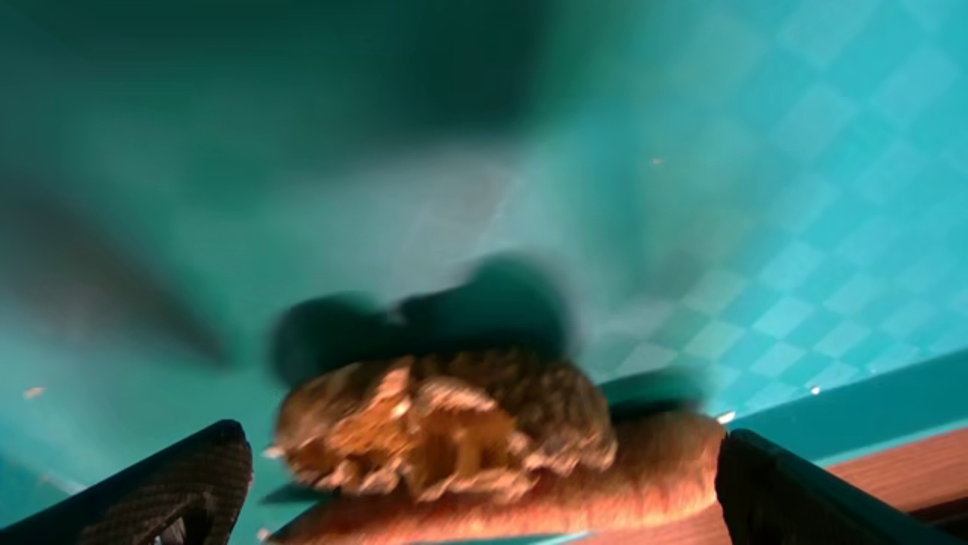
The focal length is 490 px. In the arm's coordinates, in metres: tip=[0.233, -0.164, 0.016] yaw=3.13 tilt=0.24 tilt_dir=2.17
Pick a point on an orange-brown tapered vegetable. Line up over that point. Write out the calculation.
Orange-brown tapered vegetable: pixel (654, 489)
Going straight down, the gripper lands at: (480, 447)
Offset right in the picture ≈ 0.041 m
Offset up in the picture ≈ -0.027 m
Picture right, in the arm's axes = (cos(yaw), sin(yaw)) = (cos(3.13), sin(3.13)) = (-1.000, 0.012)
Picture up, in the arm's axes = (-sin(yaw), cos(yaw)) = (-0.012, -1.000)
Move = offset right × picture right + offset up × picture up = 0.041 × (-1.000, 0.012) + (-0.027) × (-0.012, -1.000) = (-0.041, 0.027) m
Target = tip + move = (0.233, -0.164) + (-0.041, 0.027) = (0.192, -0.137) m
Length of the move = √((-0.041)² + 0.027²) = 0.049 m
Lined up to begin with (within 0.02 m)? 0.049 ≥ 0.02, so no
